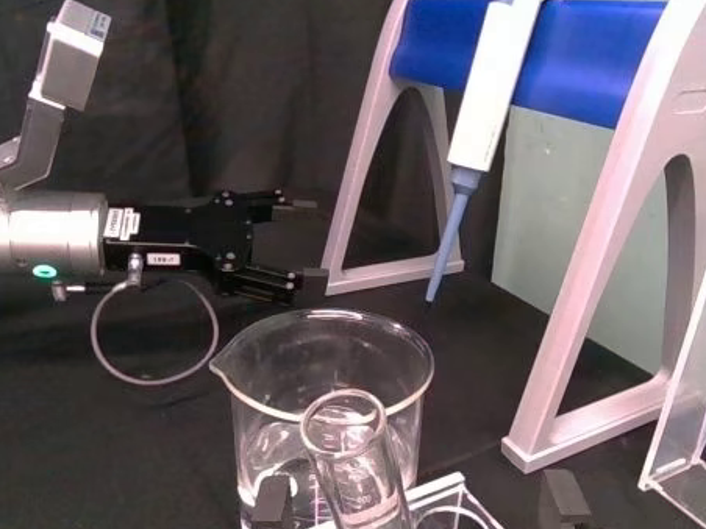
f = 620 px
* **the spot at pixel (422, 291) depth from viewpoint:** 62.1 cm
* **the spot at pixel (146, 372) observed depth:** 46.5 cm
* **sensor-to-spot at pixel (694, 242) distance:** 37.2 cm
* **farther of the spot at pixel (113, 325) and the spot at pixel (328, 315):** the spot at pixel (113, 325)
